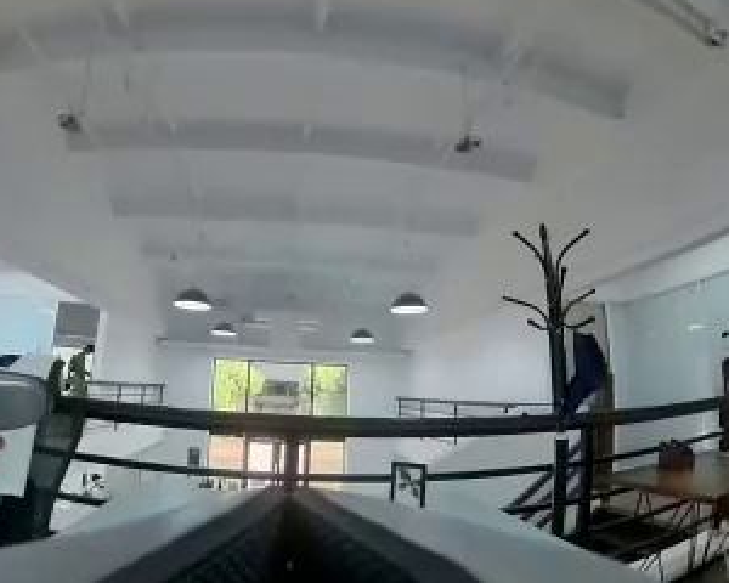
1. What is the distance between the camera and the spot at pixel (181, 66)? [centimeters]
Looks like 258cm.
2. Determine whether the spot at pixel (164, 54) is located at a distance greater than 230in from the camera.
No
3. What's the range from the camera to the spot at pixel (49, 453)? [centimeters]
Its depth is about 81cm.
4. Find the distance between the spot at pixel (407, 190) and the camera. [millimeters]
It's 4569mm away.
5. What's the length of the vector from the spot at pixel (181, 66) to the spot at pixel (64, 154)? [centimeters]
Approximately 192cm.
